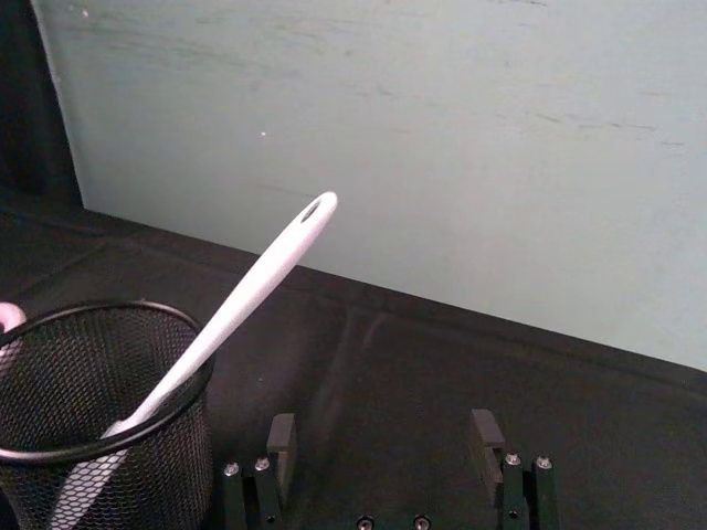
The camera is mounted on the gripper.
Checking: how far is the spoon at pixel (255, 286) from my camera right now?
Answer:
~6.6 inches
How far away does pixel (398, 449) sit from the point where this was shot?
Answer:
~11.0 inches
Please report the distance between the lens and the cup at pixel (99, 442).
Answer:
~5.6 inches
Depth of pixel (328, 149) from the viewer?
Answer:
~27.5 inches
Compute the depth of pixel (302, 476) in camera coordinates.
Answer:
~10.2 inches
